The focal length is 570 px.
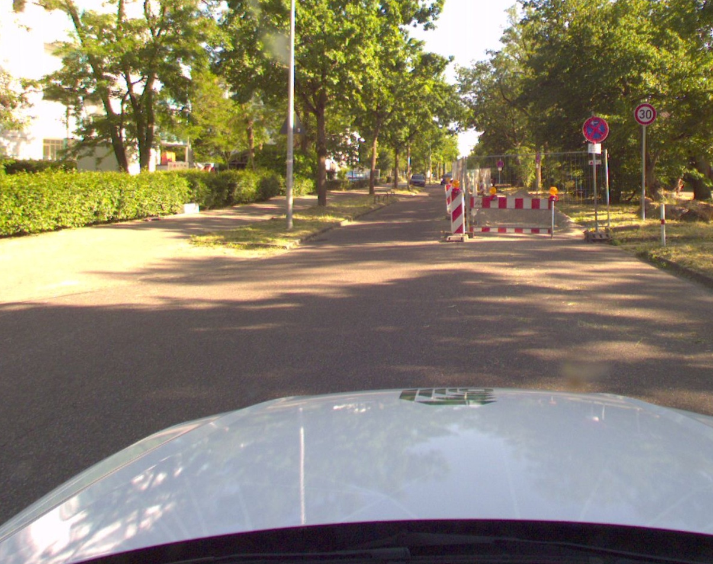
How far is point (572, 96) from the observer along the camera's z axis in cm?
2076

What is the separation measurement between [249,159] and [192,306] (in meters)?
31.8

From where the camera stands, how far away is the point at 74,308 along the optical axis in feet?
26.3

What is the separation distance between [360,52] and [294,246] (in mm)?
8660

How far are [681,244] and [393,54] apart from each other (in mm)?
16175

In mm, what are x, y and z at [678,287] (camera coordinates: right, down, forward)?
(4367, 100, 7383)

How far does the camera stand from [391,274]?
924 centimetres

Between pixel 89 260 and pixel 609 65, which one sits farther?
pixel 609 65

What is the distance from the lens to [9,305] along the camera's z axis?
27.6 feet

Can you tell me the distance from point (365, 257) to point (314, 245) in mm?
3034

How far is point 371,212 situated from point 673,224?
1366 centimetres

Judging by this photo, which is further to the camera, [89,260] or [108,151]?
[108,151]

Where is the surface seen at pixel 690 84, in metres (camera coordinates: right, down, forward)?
(12.41, -7.08, 18.96)

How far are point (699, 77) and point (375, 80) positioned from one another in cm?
1197

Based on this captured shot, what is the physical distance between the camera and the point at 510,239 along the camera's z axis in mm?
13403

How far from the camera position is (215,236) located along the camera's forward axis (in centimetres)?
1498

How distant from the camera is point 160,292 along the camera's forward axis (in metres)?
9.01

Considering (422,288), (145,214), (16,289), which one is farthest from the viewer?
(145,214)

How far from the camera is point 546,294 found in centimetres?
722

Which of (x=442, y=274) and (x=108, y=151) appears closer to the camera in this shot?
(x=442, y=274)

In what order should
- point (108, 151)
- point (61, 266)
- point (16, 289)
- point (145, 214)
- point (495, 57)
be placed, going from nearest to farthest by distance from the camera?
point (16, 289), point (61, 266), point (145, 214), point (108, 151), point (495, 57)

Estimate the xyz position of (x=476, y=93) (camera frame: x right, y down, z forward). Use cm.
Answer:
(1064, -1628, 4804)

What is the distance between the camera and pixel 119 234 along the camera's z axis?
15.9m
